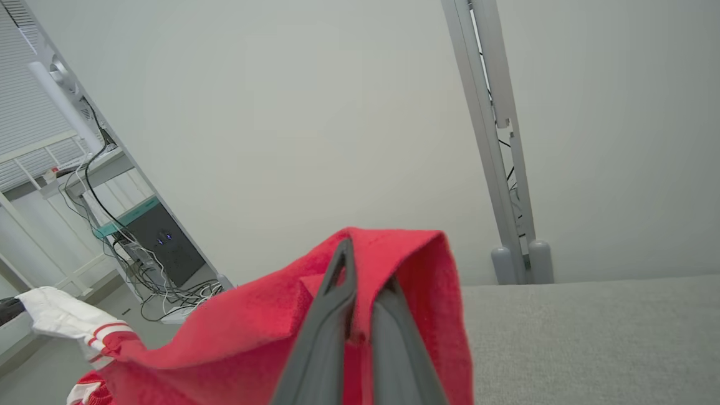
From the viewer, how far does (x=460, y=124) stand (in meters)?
0.564

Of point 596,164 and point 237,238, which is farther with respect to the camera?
point 237,238

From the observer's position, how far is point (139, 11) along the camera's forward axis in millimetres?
671

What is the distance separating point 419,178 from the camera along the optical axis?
0.649 m

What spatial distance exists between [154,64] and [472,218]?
0.843 metres

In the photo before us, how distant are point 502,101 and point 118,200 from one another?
7.561 feet

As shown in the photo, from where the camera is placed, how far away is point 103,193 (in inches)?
72.18

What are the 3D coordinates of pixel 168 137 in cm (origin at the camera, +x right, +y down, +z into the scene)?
(-54.6, -18.5, 85.4)

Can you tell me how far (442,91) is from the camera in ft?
1.787

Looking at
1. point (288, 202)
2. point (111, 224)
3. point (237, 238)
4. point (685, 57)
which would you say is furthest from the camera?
point (111, 224)

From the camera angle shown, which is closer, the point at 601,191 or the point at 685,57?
the point at 685,57

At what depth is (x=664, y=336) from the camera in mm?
277

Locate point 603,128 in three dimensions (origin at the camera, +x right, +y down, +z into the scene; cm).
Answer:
(39.1, -12.0, 48.9)

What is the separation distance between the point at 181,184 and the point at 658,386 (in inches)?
42.50

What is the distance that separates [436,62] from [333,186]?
0.355m

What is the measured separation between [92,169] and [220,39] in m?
0.743

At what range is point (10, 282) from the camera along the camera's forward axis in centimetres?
168.0

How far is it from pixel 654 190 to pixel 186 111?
100.4 cm

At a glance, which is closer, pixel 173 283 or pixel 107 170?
pixel 107 170

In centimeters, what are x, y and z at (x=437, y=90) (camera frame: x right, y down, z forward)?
(13.7, -20.1, 54.7)

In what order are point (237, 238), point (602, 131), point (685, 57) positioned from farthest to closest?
point (237, 238), point (602, 131), point (685, 57)

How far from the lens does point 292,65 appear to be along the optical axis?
61.5 centimetres

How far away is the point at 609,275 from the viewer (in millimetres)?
611
